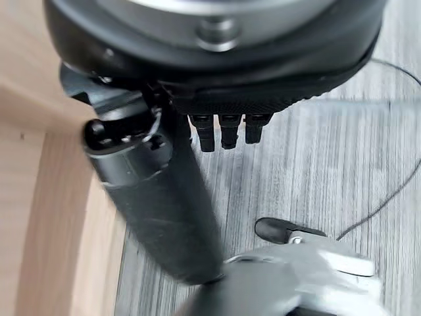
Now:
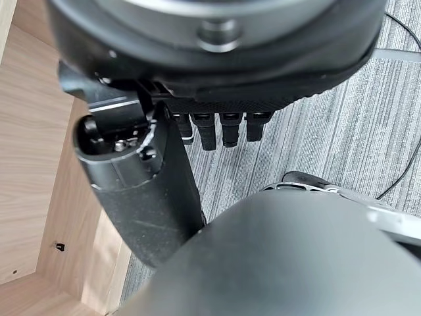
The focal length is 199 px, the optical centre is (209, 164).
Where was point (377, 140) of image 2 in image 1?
[332, 182]
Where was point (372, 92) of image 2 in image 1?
[318, 140]
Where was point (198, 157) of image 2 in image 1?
hidden
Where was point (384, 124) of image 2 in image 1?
[334, 168]
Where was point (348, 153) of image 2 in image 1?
[310, 197]
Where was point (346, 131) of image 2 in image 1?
[304, 177]
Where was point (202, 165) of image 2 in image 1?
hidden
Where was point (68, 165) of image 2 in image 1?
[33, 248]
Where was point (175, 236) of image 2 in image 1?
on the gripper
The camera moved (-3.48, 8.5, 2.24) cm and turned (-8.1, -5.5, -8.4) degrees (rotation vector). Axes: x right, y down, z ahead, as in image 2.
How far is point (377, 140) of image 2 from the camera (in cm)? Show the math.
Same point in image 1: (332, 182)
Lens distortion: small
Corrected for the turn = (332, 182) rotated by (8.1, 5.5, 8.4) degrees = (357, 174)
Disparity in y = 174 - 140 = 34 px
Pixels from centre = 174 - 164 = 10 px
Depth = (focal length · move down - pixels from centre · move ahead) / disparity = (199 · 8.5 - 10 · 2.24) / 34 = (1691.5 - 22.4) / 34 = 1669.1 / 34 = 49.1 cm
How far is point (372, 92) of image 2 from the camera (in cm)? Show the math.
Same point in image 1: (318, 140)
Lens distortion: small
Corrected for the turn = (318, 140) rotated by (8.1, 5.5, 8.4) degrees = (352, 128)
Disparity in y = 128 - 92 = 36 px
Pixels from centre = 128 - 164 = -36 px
Depth = (focal length · move down - pixels from centre · move ahead) / disparity = (199 · 8.5 - (-36) · 2.24) / 36 = (1691.5 - (-80.64)) / 36 = 1772.14 / 36 = 49.2 cm
